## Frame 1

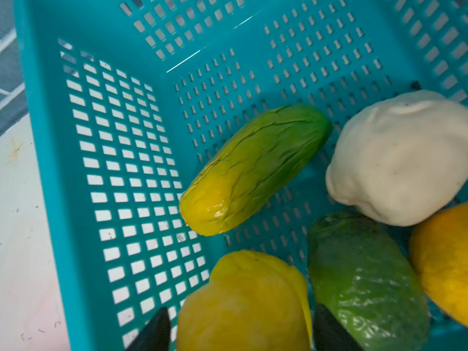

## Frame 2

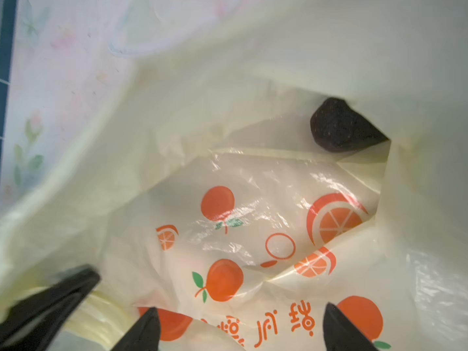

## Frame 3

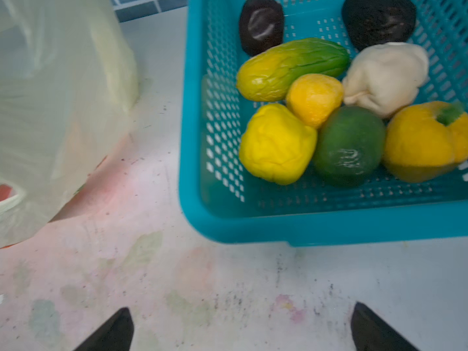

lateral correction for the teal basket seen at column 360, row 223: right
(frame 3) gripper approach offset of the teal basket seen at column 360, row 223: 34 millimeters
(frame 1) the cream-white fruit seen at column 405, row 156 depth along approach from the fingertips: 40 millimeters
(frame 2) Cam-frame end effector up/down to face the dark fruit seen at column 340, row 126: up
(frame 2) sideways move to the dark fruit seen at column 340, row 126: right: 93 millimeters
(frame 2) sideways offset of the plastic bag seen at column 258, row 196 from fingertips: right: 29 millimeters
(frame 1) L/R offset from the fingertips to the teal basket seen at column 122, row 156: left: 78 millimeters
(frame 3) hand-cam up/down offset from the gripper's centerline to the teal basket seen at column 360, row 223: up: 21 millimeters
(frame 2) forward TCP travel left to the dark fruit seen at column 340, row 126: 136 millimeters
